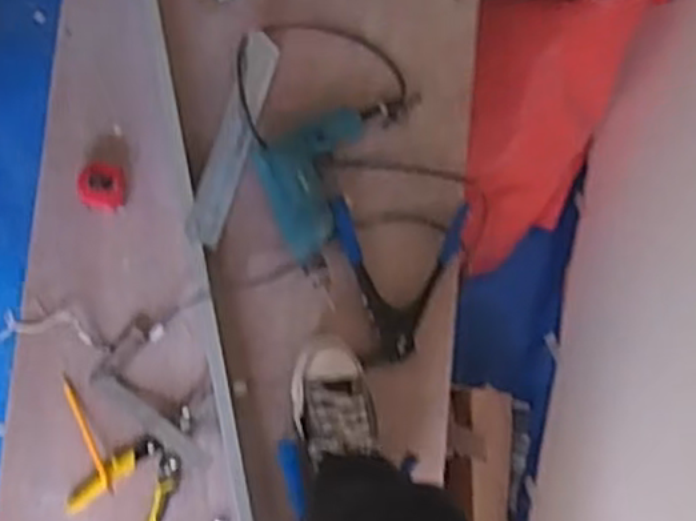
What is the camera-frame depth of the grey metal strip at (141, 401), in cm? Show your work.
Edge pixels: (97, 358), (208, 459)
True size parallel to the image plane ≈ 20.5 cm
Apparent size = √((208 - 97)² + (459 - 358)²) = 150 px
Focal length ≈ 950 px
Depth = focal length · true size / apparent size = 950 · 20.5 / 150 = 129.8 cm
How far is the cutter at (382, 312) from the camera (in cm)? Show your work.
Edge pixels: (465, 205), (367, 361)
True size parallel to the image plane ≈ 25.8 cm
Apparent size = √((465 - 367)² + (361 - 205)²) = 184 px
Depth = focal length · true size / apparent size = 950 · 25.8 / 184 = 133.2 cm
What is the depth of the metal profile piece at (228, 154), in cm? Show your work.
Edge pixels: (265, 33), (202, 246)
True size parallel to the image plane ≈ 30.6 cm
Apparent size = √((265 - 202)² + (246 - 33)²) = 222 px
Depth = focal length · true size / apparent size = 950 · 30.6 / 222 = 130.9 cm
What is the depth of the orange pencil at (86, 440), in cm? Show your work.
Edge pixels: (66, 376), (109, 491)
True size parallel to the image plane ≈ 16.6 cm
Apparent size = √((109 - 66)² + (491 - 376)²) = 123 px
Depth = focal length · true size / apparent size = 950 · 16.6 / 123 = 128.2 cm
